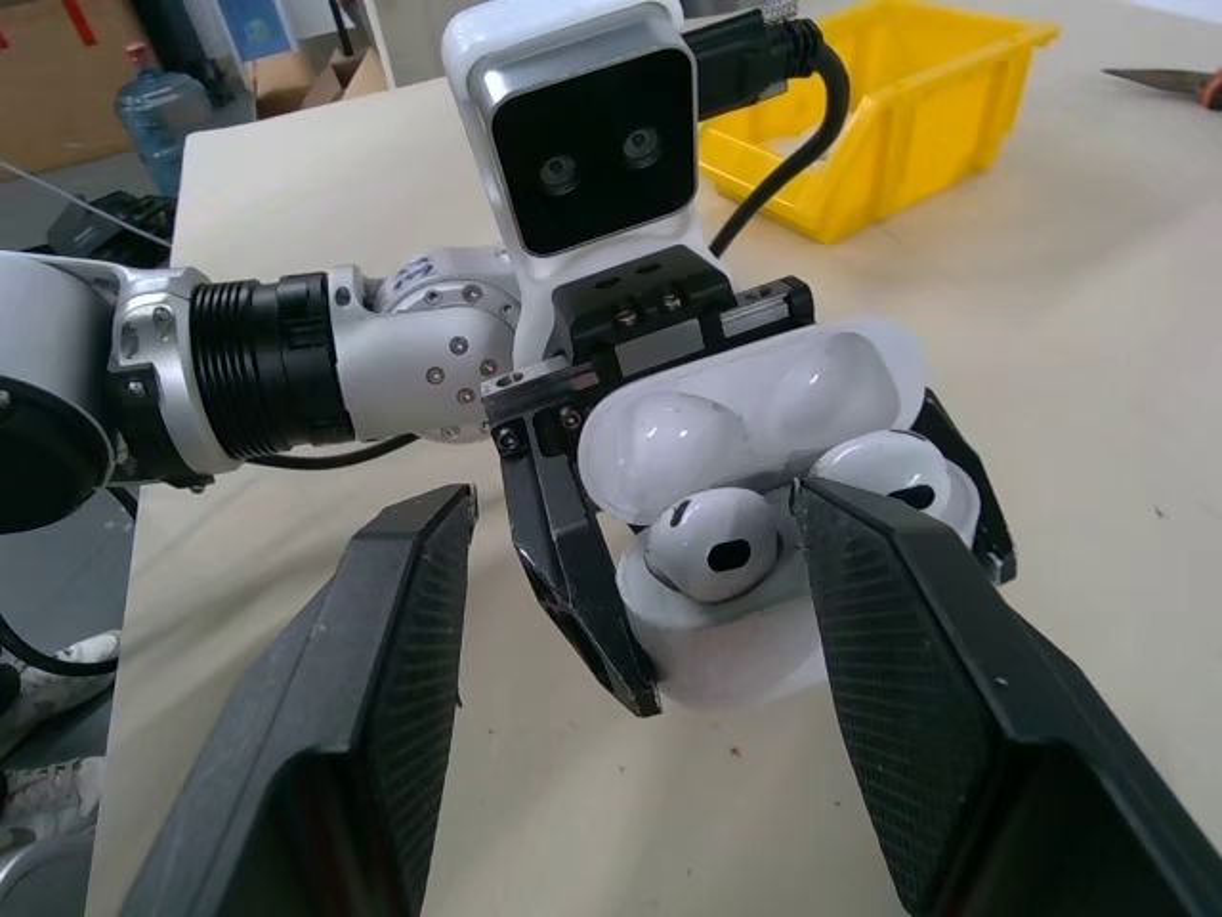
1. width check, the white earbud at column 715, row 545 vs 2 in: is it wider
no
